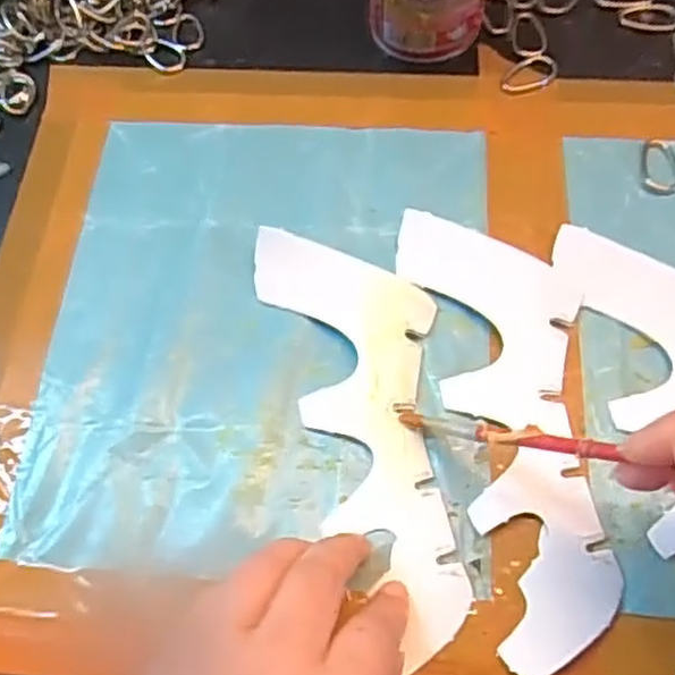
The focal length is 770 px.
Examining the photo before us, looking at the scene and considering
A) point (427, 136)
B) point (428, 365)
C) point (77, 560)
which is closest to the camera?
point (77, 560)

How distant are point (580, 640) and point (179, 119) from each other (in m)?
0.337

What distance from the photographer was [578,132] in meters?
0.421

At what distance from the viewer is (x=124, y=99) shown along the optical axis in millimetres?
448

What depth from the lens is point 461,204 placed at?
402 millimetres

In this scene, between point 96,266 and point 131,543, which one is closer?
point 131,543

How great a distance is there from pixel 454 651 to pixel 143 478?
0.152 meters

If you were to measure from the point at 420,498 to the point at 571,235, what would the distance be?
15.2 cm

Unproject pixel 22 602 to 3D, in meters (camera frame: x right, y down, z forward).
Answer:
(-0.134, 0.113, 0.319)

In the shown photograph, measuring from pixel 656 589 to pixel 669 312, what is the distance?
5.06 inches

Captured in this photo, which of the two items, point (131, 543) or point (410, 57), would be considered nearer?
point (131, 543)

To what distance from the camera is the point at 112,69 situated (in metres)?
0.457

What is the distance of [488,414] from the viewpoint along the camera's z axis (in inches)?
13.59

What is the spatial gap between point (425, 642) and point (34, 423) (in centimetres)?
20.2

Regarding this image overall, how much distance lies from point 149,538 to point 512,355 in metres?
0.184

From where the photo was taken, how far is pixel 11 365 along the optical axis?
0.371 meters

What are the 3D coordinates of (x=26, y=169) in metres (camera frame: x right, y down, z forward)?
(-0.175, -0.094, 0.428)

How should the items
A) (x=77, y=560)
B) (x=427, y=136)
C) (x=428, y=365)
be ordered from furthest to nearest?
(x=427, y=136) > (x=428, y=365) > (x=77, y=560)

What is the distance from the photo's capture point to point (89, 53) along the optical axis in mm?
463

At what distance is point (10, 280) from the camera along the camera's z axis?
0.395 meters

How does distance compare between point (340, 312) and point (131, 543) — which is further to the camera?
point (340, 312)

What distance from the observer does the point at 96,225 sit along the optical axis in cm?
40.7

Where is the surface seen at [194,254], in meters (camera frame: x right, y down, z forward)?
(-0.074, -0.043, 0.396)
